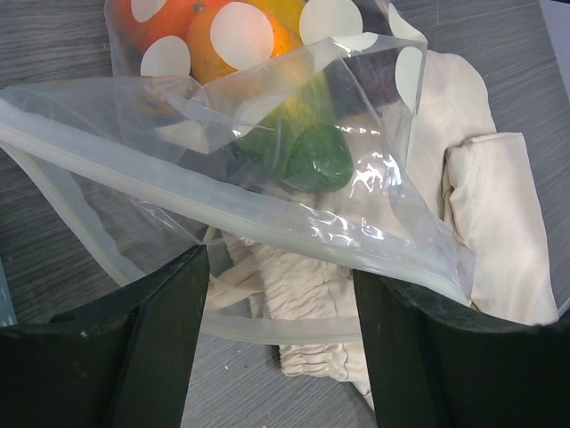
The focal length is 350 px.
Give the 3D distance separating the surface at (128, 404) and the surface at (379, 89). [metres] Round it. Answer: roughly 0.15 metres
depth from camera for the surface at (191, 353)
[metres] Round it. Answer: 0.12 metres, roughly.
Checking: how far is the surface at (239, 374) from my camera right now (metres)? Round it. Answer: About 0.24 metres.
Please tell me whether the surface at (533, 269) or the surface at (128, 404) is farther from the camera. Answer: That's the surface at (533, 269).
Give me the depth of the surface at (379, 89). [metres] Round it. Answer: 0.16 metres from the camera.
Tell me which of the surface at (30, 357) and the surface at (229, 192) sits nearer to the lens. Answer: The surface at (30, 357) is closest.
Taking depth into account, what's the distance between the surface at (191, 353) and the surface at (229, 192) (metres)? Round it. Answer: 0.06 metres
